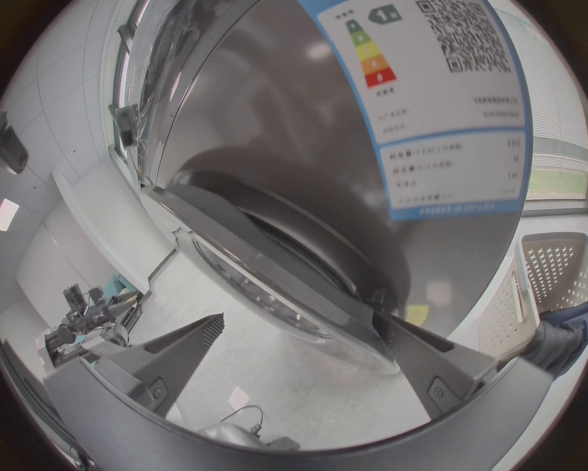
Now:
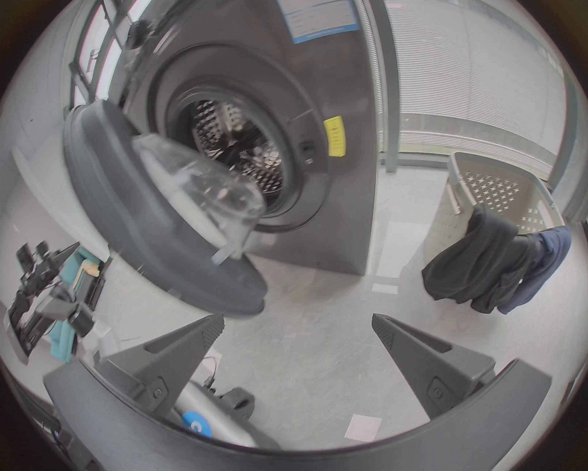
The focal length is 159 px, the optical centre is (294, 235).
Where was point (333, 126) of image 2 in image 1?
[417, 310]
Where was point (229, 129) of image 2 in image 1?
hidden
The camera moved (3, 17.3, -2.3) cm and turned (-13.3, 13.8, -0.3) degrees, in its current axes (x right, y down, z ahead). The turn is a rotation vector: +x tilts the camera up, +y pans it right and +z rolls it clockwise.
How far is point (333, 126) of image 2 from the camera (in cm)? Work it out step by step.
Same point in image 1: (417, 310)
Lens distortion: too large to triangulate
Estimated depth ≈ 17.3 cm
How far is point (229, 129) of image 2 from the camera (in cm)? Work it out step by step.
Same point in image 1: hidden, so can't triangulate
Estimated depth ≈ 54.3 cm
